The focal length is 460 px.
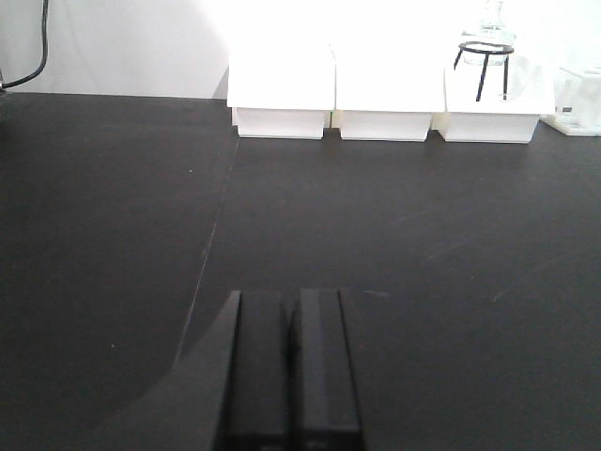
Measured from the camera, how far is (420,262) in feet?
1.403

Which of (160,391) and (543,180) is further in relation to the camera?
(543,180)

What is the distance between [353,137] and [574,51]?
1.547 ft

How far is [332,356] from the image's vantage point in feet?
0.290

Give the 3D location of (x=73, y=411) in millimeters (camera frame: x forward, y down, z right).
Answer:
(282, 124, -129)

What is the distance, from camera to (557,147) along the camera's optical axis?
0.695 meters

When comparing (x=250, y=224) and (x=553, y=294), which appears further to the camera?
(x=250, y=224)

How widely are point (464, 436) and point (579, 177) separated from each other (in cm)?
46.2

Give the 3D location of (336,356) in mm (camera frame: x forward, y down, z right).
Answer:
(89, 29, 9)

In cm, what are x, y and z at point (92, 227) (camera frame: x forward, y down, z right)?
(46.4, 2.3, -19.4)

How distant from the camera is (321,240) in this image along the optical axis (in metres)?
0.456

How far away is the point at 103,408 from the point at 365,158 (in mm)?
458

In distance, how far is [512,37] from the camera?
0.685 meters

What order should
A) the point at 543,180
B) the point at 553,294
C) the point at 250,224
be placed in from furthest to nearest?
the point at 543,180 > the point at 250,224 > the point at 553,294

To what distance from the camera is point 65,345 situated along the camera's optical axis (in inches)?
12.88

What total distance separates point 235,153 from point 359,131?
191 mm

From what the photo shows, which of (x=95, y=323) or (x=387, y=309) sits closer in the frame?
(x=95, y=323)

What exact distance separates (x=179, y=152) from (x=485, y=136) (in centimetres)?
45.0

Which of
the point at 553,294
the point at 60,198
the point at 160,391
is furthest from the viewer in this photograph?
the point at 60,198

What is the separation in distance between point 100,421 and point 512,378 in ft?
0.862

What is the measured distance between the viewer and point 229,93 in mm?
664

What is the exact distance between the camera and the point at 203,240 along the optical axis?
450 millimetres

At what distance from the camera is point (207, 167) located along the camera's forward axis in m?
0.602
